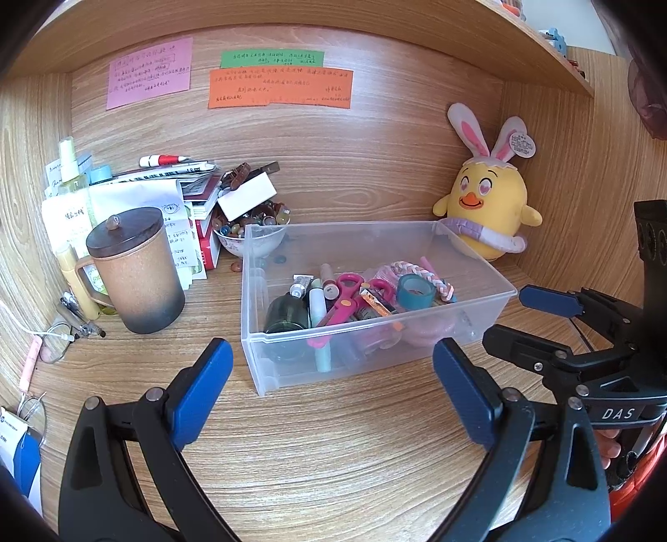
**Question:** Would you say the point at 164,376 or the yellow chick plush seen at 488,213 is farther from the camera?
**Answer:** The yellow chick plush seen at 488,213

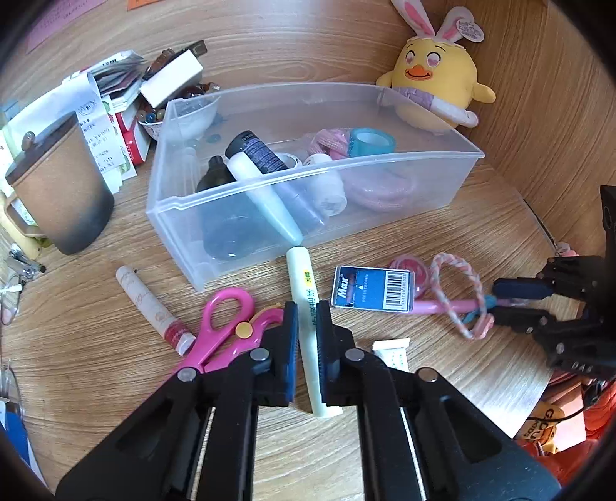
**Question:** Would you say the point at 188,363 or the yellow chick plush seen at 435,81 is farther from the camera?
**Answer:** The yellow chick plush seen at 435,81

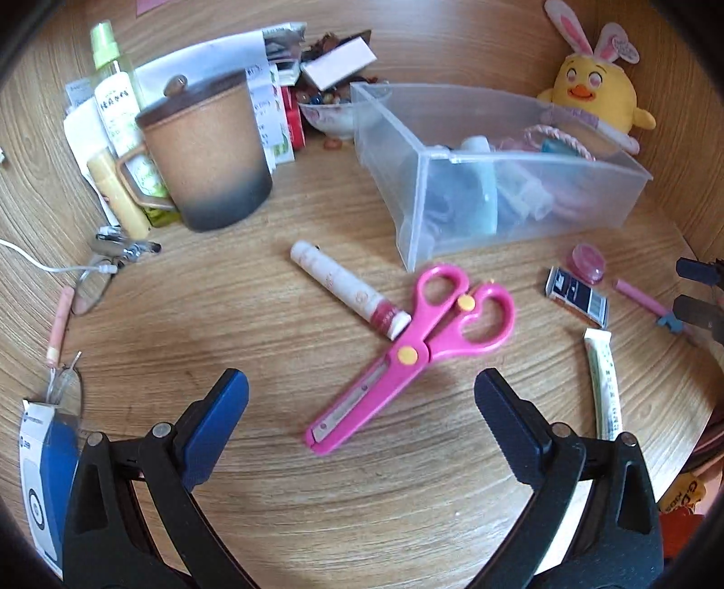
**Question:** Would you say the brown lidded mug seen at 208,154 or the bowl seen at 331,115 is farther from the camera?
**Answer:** The bowl

